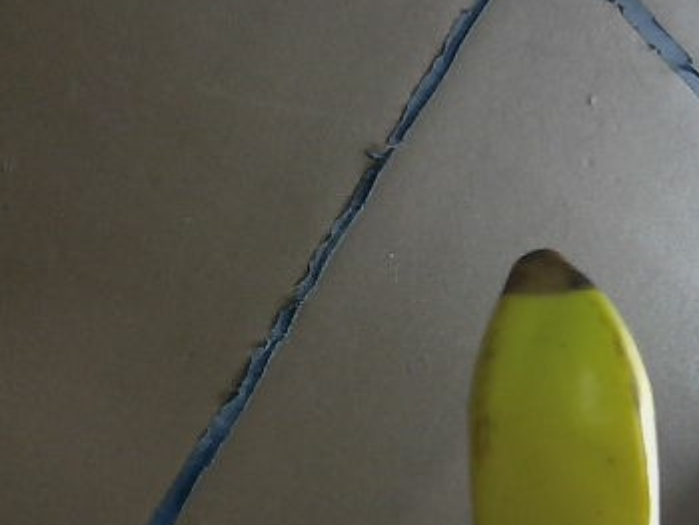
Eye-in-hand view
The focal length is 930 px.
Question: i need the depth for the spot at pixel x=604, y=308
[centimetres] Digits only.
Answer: 24.0

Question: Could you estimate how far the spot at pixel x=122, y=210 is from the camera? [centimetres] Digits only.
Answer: 29.4

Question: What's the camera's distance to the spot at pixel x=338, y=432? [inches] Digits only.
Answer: 15.0

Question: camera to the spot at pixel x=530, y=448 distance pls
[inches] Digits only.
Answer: 8.5

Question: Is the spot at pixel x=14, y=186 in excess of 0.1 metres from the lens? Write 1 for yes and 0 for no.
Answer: 1

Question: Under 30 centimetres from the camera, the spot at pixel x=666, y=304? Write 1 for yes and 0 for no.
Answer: 0

